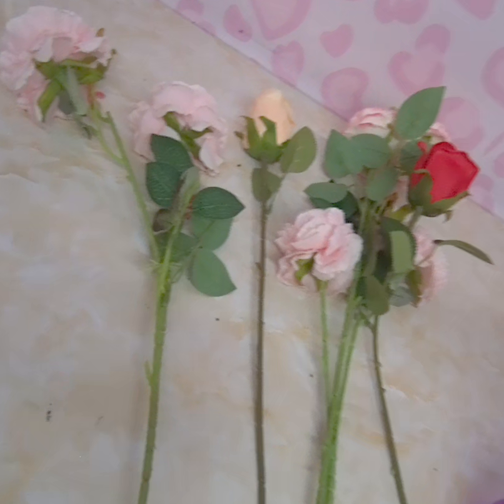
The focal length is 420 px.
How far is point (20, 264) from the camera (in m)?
0.27
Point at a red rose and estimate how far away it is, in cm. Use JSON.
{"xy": [449, 167], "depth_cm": 36.3}
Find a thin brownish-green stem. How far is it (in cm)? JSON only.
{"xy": [396, 469], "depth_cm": 30.9}
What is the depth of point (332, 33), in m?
0.48
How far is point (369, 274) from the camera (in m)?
0.36
